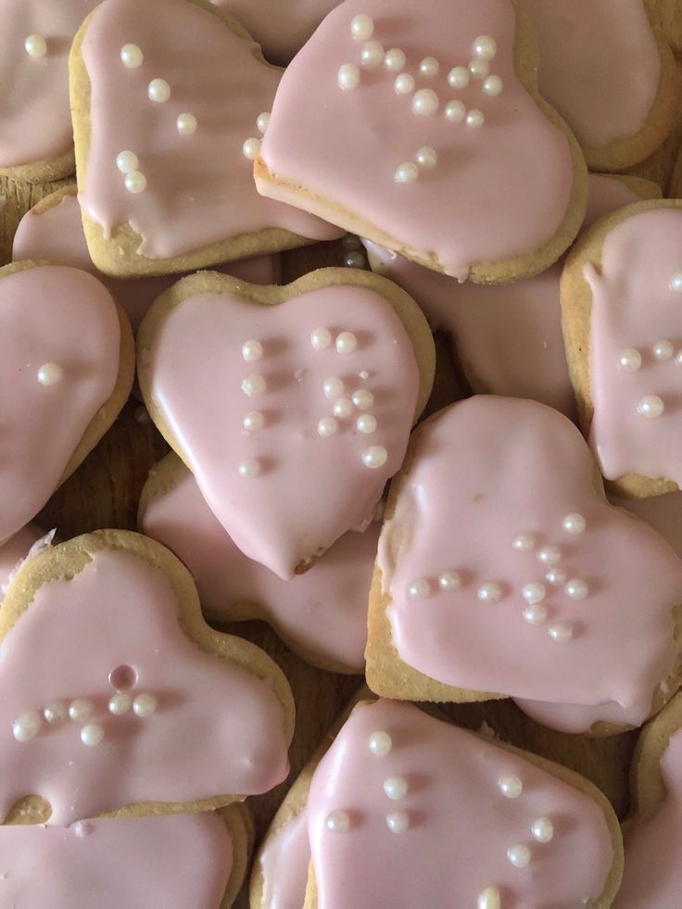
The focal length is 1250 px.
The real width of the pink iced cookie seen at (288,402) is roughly 6.1 cm.
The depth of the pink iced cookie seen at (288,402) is 27.3 cm.
